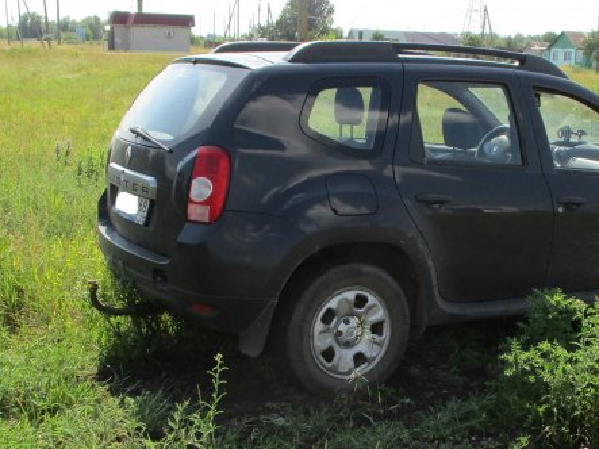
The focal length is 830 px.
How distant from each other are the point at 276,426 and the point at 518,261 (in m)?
1.82

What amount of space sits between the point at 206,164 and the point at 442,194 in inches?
53.7

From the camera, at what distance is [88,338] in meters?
5.21

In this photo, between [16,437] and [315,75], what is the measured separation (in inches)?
92.6

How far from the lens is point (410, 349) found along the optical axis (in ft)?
17.5

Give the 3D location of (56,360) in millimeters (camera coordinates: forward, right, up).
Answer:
(4753, -1376, -774)

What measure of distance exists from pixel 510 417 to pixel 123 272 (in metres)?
2.27

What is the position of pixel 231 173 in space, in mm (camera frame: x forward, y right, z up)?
(4155, -330, 247)

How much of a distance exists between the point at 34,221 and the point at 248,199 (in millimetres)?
3806

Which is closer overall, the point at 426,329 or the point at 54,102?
the point at 426,329

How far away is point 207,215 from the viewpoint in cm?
415

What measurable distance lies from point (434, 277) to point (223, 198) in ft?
4.35

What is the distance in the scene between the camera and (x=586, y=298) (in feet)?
17.2

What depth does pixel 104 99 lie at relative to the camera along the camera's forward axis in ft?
76.5

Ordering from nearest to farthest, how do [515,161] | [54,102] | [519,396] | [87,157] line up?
[519,396]
[515,161]
[87,157]
[54,102]

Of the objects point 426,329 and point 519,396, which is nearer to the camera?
point 519,396

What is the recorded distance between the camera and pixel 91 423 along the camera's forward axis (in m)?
4.02

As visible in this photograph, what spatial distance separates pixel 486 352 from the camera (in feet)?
17.4

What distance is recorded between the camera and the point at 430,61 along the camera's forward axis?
4.99 m

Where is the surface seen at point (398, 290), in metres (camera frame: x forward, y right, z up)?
(4.56, 0.55, -0.36)

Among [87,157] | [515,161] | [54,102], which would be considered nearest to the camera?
[515,161]

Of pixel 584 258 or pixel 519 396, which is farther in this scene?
pixel 584 258

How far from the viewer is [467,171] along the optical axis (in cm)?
480
